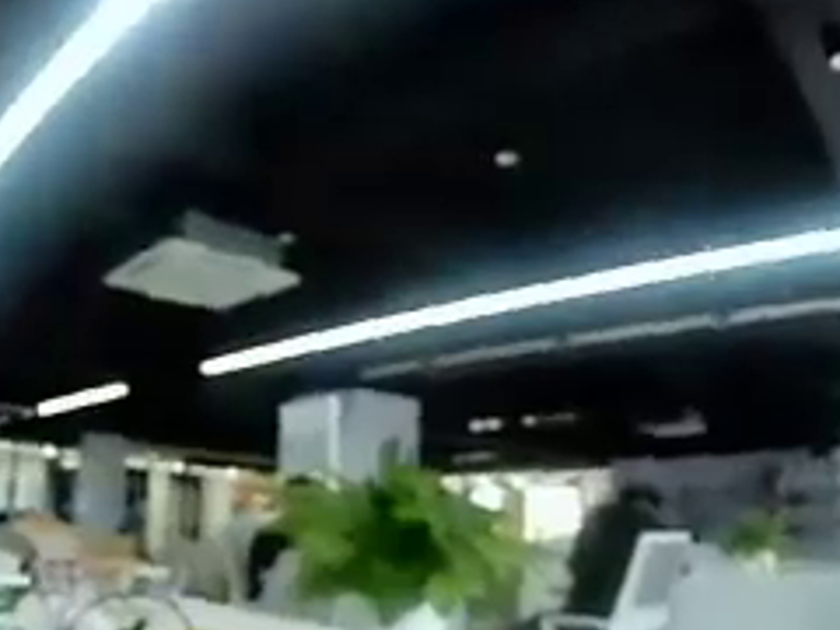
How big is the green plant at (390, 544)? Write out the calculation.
True size ≈ 27.5 cm
Endpoints: (302, 560), (498, 525)
Size in pixels = √((498 - 302)² + (560 - 525)²) = 199 px
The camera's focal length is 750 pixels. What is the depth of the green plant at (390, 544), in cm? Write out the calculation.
Depth = focal length × true size / size in pixels = 750 × 27.5 / 199 = 103.6 cm
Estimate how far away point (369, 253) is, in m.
4.215
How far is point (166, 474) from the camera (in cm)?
520.9
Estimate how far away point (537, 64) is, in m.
2.673
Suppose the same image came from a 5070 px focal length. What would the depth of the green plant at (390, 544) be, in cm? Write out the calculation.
Depth = focal length × true size / size in pixels = 5070 × 27.5 / 199 = 700.6 cm
